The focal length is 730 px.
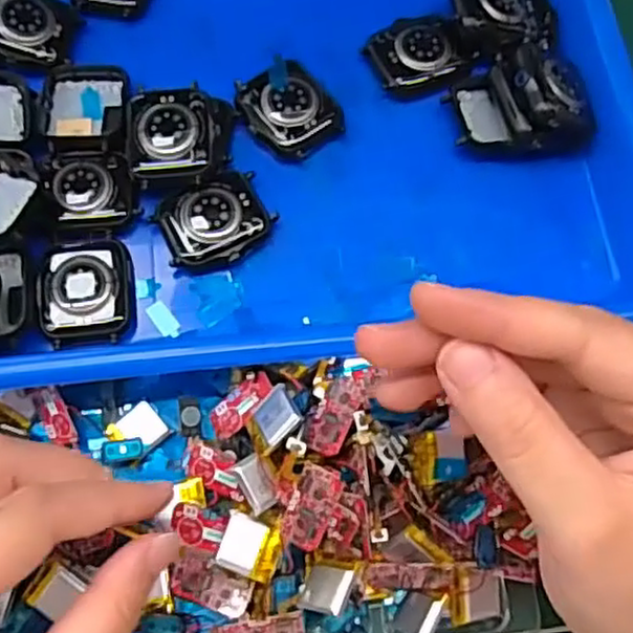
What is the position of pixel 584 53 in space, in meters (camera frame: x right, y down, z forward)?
(0.118, -0.116, 0.332)

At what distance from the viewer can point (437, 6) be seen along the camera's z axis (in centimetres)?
34.8

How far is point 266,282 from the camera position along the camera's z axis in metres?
0.298

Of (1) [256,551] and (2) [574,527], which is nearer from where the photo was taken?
(2) [574,527]

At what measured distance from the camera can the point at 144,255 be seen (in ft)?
0.999

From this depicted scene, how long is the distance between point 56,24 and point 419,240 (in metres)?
0.187

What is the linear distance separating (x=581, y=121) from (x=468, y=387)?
17.8 centimetres

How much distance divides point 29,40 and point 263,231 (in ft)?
0.443

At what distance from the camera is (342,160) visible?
31.9 cm

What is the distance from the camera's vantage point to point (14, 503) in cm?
18.0

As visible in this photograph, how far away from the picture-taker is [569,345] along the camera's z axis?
181mm

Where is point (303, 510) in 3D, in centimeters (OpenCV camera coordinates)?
(-0.5, 6.5, 24.5)

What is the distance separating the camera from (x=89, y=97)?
0.318 m

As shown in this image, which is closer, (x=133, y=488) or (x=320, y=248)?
(x=133, y=488)

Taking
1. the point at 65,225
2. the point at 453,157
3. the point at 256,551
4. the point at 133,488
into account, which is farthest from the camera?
the point at 453,157

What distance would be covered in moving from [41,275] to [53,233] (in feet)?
0.057

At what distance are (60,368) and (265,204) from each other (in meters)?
0.106

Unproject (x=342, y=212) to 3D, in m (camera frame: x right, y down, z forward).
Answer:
(0.010, -0.044, 0.310)

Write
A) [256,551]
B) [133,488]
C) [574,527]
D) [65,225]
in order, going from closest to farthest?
[574,527]
[133,488]
[256,551]
[65,225]

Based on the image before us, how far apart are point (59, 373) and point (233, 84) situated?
14.6cm

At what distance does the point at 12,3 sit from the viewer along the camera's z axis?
12.37 inches

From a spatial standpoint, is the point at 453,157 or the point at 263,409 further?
the point at 453,157

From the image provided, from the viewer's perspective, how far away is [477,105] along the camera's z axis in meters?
0.329
